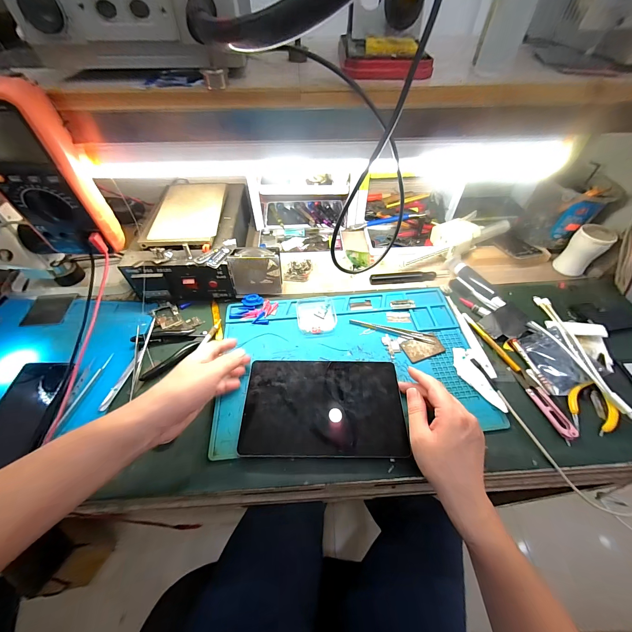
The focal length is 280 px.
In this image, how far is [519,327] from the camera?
443 mm

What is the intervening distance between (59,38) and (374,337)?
46.5 cm

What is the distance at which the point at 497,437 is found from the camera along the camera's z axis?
0.36 meters

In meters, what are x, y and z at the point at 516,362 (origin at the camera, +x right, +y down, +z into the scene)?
(0.300, 0.069, 0.422)

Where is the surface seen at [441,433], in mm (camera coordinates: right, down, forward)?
(133, 124, 297)

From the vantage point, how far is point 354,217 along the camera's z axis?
24.16 inches

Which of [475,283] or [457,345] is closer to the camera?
[457,345]

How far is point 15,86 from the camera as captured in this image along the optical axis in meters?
0.23

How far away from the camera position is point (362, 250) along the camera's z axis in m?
0.59

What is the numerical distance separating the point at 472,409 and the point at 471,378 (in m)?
0.04

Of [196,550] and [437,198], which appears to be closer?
[437,198]

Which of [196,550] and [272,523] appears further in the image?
[196,550]

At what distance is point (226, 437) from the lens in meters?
0.35

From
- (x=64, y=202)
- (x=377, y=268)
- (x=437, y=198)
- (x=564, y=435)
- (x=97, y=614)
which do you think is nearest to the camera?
(x=64, y=202)

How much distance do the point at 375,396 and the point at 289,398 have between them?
11.4cm

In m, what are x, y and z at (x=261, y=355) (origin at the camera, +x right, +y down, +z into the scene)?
(-0.082, 0.060, 0.426)

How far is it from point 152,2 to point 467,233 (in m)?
0.52

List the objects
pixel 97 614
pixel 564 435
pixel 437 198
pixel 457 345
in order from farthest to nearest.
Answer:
pixel 97 614
pixel 437 198
pixel 457 345
pixel 564 435

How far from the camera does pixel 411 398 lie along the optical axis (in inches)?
13.69

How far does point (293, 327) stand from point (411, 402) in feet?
0.69

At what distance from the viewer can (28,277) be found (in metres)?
0.49

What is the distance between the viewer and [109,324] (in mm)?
444

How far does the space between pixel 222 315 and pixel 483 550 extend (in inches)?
17.30
